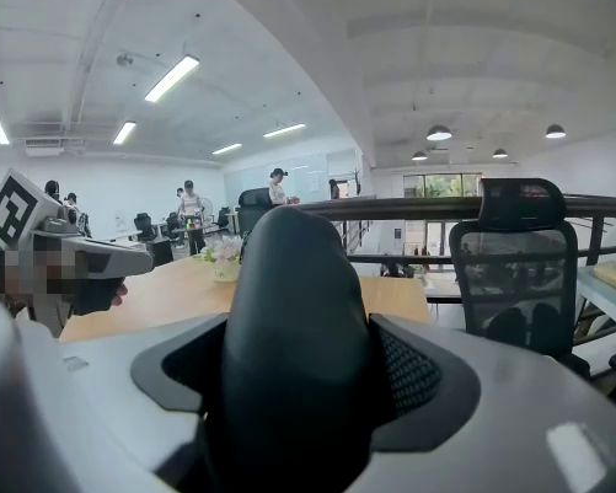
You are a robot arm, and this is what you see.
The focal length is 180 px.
The spot at (309, 181) — depth in m? Roughly is fine. Leave out the unit.
4.8
the depth at the spot at (352, 183) in m? Roughly is fine. Leave out the unit.
4.5
Say whether the spot at (269, 311) is located less than 0.043 m from the camera that shot this. Yes or no?
no
